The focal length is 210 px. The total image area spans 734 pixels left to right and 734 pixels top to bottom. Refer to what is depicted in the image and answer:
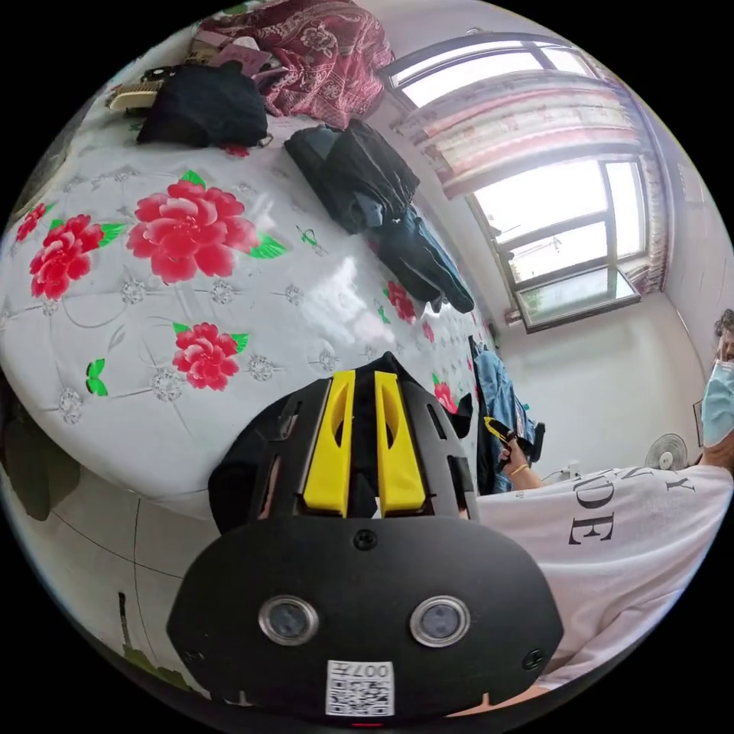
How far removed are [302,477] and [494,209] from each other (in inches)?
93.35

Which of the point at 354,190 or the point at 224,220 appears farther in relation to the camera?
the point at 354,190

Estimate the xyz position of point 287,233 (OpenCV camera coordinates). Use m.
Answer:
(-0.145, -0.245, 0.319)

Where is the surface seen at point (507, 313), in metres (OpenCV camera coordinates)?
(1.541, -0.649, 2.058)

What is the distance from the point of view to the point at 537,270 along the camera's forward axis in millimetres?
1795

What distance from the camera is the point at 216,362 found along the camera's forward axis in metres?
0.20

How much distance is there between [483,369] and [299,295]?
1.05 meters

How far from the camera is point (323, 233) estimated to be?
1.293 feet

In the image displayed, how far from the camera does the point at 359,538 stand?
0.160 ft

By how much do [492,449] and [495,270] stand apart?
167.9 cm

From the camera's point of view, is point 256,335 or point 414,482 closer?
point 414,482

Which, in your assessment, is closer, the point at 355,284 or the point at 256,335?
the point at 256,335

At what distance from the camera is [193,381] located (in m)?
0.18

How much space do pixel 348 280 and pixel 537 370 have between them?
2.36 metres

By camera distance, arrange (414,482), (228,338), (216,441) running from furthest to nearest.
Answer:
1. (228,338)
2. (216,441)
3. (414,482)

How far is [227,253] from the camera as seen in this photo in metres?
0.23

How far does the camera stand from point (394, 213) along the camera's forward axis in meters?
0.51

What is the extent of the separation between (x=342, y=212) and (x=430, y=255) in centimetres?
25.6

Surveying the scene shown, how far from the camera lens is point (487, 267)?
1.69 m

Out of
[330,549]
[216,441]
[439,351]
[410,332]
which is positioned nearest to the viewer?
[330,549]

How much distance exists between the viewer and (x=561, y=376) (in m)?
1.66

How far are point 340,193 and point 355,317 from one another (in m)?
0.30

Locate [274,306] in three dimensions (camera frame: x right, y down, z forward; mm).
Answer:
(-134, -93, 278)
